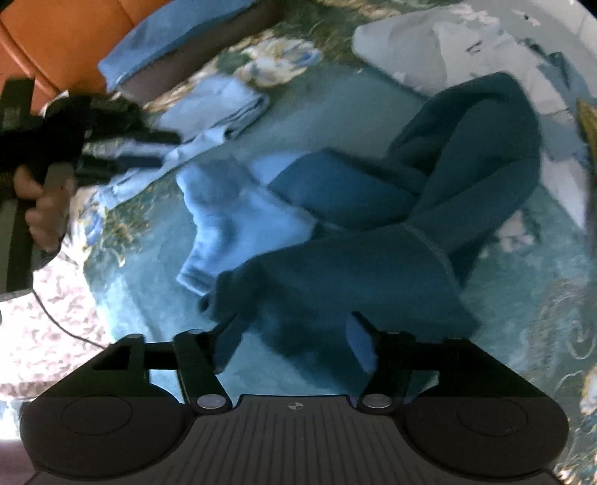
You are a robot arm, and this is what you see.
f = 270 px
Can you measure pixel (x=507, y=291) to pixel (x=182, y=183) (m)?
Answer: Roughly 0.470 m
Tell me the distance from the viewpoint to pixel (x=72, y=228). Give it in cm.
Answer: Roughly 45.1 cm
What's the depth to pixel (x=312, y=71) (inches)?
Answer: Roughly 18.7 in
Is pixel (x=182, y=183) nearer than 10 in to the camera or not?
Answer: No
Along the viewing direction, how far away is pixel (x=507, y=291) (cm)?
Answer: Roughly 29.3 cm
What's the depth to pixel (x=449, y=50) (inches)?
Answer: Roughly 14.0 in
